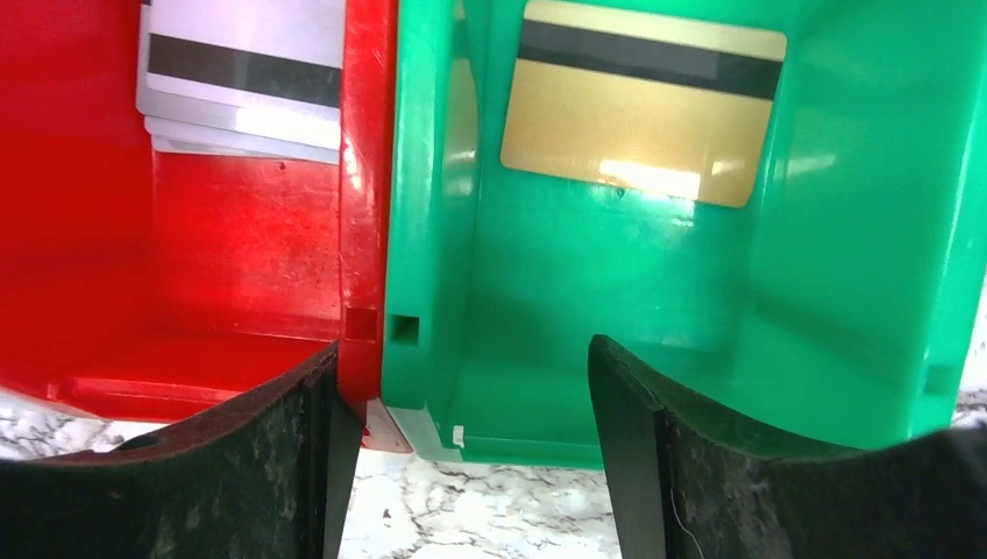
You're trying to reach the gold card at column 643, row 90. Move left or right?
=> Looks like right.
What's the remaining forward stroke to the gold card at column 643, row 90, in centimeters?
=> 7 centimeters ahead.
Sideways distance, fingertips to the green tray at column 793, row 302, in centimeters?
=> 10 centimeters right to line up with the green tray at column 793, row 302.
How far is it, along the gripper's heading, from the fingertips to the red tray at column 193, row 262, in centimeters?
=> About 4 centimeters, forward only.
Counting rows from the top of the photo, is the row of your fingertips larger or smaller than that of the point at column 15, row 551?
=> The row number is smaller for the fingertips.
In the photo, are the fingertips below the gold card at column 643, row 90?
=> Yes.
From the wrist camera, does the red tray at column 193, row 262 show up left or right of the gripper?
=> Pretty sure it's left.
